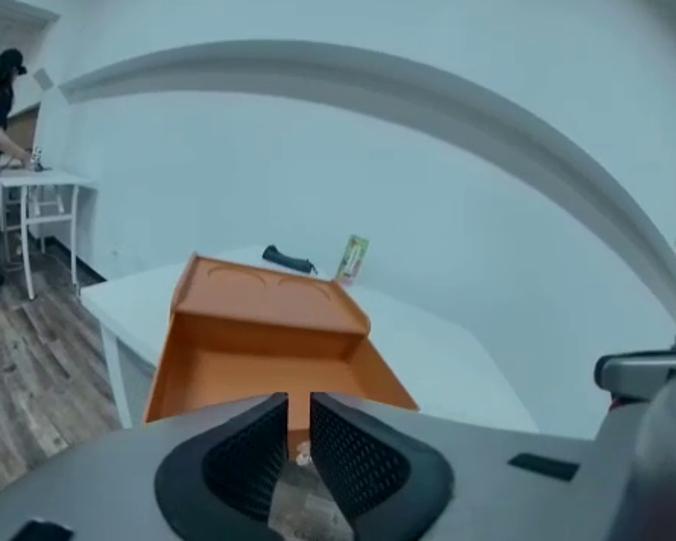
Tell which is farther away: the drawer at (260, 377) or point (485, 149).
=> point (485, 149)
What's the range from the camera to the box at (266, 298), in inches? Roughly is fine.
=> 11
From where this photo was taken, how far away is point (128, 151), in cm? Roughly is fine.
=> 93
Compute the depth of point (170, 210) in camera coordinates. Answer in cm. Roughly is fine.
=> 97
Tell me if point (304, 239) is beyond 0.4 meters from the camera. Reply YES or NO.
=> YES
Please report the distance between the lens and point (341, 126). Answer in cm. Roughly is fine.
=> 80
